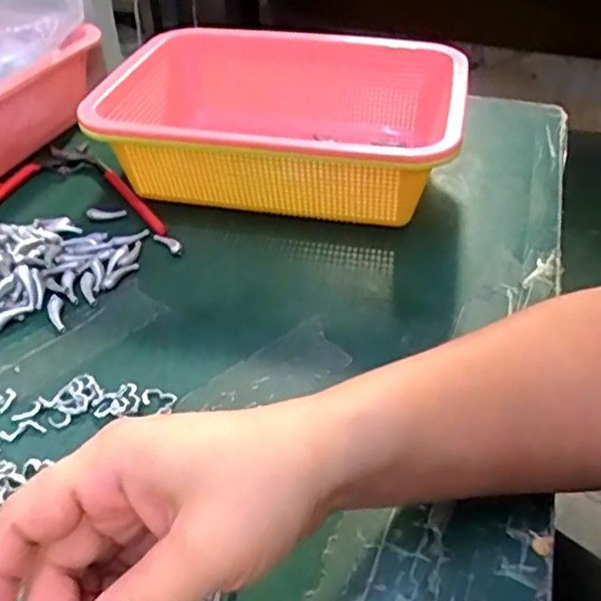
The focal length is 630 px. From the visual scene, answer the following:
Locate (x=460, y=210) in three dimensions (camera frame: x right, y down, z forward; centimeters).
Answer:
(12.1, -6.8, 47.7)

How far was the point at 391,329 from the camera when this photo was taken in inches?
15.31

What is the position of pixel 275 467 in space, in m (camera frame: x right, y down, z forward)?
(-0.008, 0.054, 0.203)

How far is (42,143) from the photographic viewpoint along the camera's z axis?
0.530 meters

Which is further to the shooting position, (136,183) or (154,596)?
(136,183)

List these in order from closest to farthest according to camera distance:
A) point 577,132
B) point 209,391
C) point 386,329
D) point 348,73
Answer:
point 209,391 → point 386,329 → point 348,73 → point 577,132

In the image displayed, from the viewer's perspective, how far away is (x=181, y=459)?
0.198 metres

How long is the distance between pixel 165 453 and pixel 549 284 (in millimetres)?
307

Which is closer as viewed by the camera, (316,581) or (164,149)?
(316,581)

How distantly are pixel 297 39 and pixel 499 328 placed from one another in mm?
361

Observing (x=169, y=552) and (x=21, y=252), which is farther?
(x=21, y=252)

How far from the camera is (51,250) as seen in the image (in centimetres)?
43.5

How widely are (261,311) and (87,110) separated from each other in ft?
0.600

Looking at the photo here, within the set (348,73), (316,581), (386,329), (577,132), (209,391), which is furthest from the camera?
(577,132)

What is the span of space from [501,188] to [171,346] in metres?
0.288

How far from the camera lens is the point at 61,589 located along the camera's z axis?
0.212 meters

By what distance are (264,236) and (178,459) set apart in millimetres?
277

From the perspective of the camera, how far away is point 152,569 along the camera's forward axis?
0.192 meters

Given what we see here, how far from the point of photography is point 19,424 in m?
0.335

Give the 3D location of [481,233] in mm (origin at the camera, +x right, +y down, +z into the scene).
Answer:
(131, -49, 456)

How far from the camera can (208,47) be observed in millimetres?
540

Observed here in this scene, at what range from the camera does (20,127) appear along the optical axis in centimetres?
50.7

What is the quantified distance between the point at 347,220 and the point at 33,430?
250 mm
